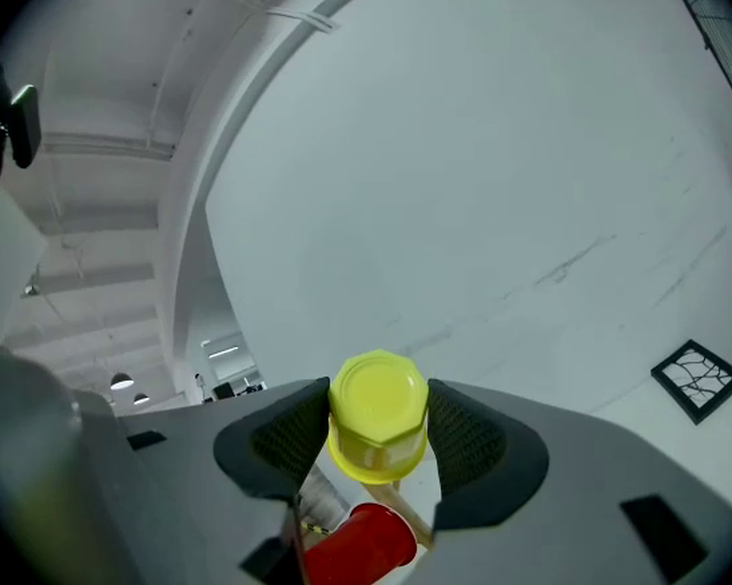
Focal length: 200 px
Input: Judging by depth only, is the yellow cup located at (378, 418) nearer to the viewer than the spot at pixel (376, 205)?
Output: Yes
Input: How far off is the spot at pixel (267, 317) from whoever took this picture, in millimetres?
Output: About 669 millimetres
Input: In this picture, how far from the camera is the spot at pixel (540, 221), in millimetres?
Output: About 247 millimetres
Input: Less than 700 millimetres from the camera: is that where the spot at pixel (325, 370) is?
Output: Yes
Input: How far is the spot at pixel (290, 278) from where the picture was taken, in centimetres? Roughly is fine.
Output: About 57 centimetres
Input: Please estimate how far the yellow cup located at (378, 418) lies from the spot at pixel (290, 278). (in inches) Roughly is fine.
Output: About 22 inches
